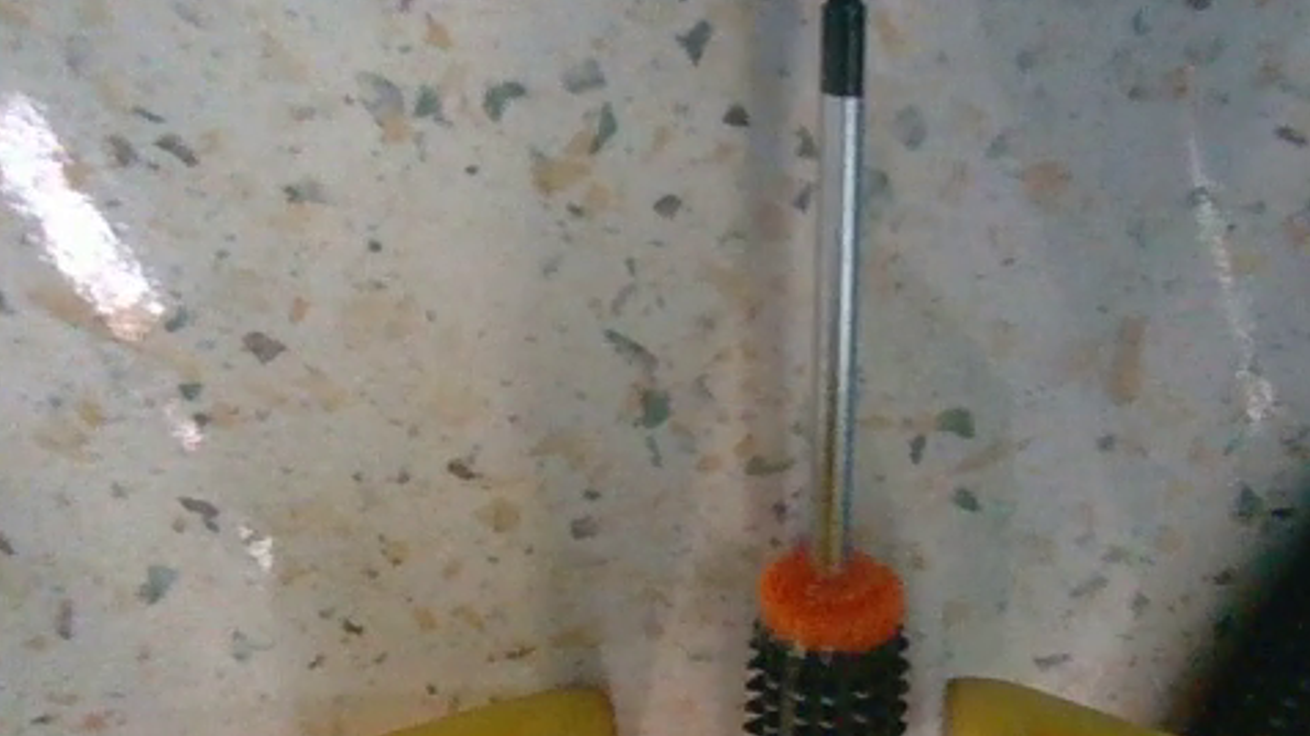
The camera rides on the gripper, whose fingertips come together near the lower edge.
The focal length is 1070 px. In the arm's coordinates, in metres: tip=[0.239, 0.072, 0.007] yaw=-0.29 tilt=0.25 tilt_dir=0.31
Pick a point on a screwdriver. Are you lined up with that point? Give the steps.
Screwdriver: at (825, 712)
Where the gripper would land: (769, 734)
Gap right in the image ≈ 0.003 m
Gap up in the image ≈ 0.008 m
Image right, in the arm's axes = (cos(yaw), sin(yaw)) = (cos(-0.29), sin(-0.29)) = (0.958, -0.286)
Image up, in the arm's axes = (-sin(yaw), cos(yaw)) = (0.286, 0.958)
Move = gap right · image right + gap up · image up = 0.003 · (0.958, -0.286) + 0.008 · (0.286, 0.958) = (0.005, 0.007) m
New position = tip + move = (0.239, 0.072) + (0.005, 0.007) = (0.244, 0.079) m
Length of the move = √(0.005² + 0.007²) = 0.009 m
Lined up (within 0.02 m)? 0.009 < 0.02, so yes
